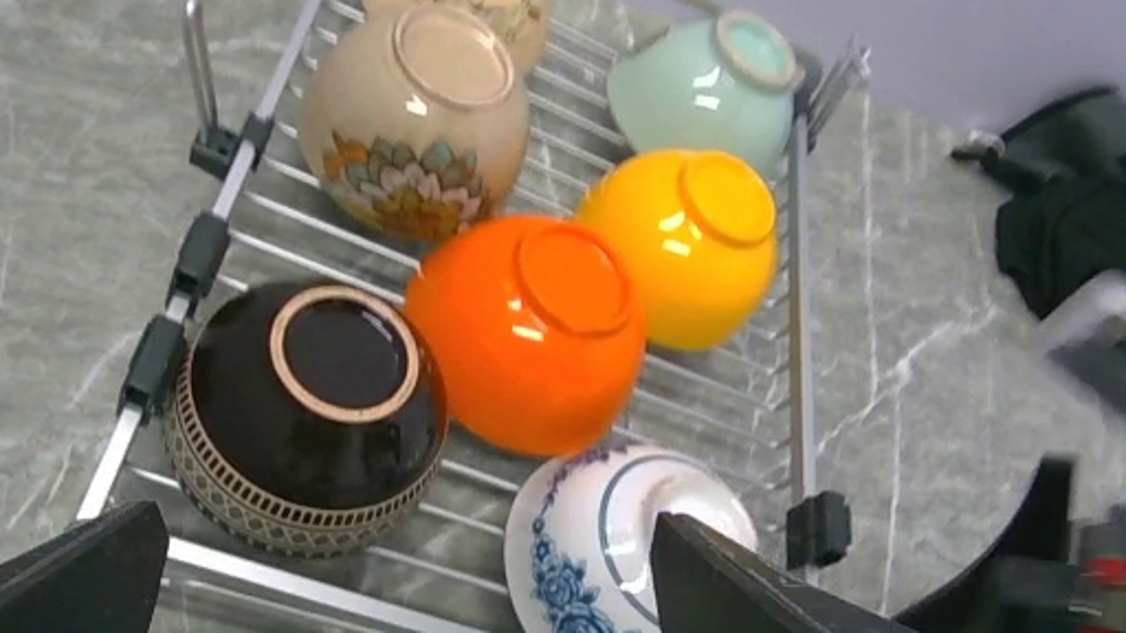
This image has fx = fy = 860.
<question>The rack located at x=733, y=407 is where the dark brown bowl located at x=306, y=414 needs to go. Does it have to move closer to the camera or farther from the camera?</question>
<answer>farther</answer>
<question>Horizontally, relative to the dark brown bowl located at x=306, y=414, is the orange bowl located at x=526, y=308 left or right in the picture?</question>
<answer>right</answer>
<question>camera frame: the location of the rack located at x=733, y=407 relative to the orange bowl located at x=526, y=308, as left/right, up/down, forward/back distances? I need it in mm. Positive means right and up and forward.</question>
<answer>(+138, -37, +155)</answer>
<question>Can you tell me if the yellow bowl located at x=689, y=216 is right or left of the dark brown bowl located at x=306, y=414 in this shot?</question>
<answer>right</answer>
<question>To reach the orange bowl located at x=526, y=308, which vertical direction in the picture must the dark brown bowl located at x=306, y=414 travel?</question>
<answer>up</answer>
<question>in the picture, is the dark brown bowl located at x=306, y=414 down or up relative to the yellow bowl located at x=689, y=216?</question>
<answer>down</answer>
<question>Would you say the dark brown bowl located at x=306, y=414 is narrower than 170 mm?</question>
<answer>Yes</answer>
